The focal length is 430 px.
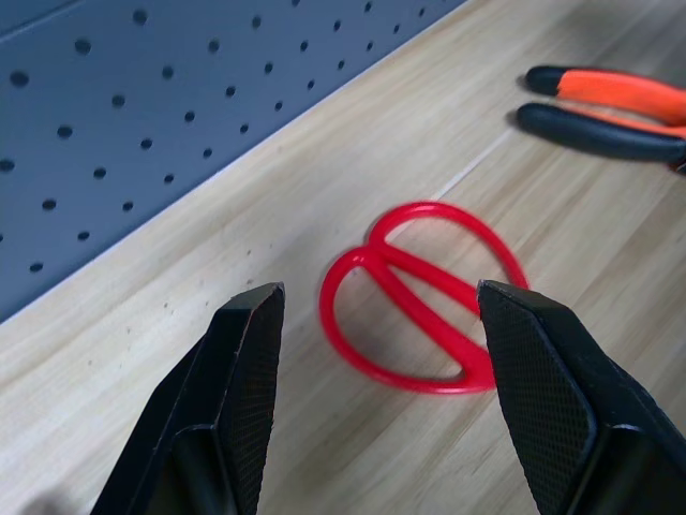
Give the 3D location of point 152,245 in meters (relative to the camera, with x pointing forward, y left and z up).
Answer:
(0.219, 0.099, 0.007)

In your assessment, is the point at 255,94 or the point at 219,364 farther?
the point at 255,94

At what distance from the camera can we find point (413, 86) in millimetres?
267

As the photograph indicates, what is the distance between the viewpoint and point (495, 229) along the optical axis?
20.9 centimetres

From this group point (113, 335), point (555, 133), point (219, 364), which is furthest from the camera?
point (555, 133)

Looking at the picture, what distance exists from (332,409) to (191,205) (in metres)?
0.134

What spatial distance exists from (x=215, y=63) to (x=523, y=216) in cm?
16.9

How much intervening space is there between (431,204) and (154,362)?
0.486ft

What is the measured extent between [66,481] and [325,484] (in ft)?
0.333

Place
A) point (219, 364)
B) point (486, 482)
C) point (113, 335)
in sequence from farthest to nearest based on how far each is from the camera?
point (113, 335) > point (486, 482) > point (219, 364)

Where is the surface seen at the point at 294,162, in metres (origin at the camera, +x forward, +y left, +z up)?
(0.240, 0.027, 0.055)

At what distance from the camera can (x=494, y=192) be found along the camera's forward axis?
0.722ft

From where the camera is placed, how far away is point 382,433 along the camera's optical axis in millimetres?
163

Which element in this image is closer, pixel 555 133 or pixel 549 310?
pixel 549 310

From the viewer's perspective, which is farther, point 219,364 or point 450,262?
point 450,262

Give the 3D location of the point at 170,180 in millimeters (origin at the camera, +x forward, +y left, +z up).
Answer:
(229, 93, 43)

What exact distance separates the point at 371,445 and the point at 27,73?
18.9cm

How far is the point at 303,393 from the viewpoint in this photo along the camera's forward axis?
0.173m

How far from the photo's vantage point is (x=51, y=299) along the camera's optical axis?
0.208 metres

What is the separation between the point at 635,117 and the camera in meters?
0.238

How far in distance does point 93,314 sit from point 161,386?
161 millimetres

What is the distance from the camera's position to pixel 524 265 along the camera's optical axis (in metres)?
0.197

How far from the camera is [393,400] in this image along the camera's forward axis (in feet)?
0.556
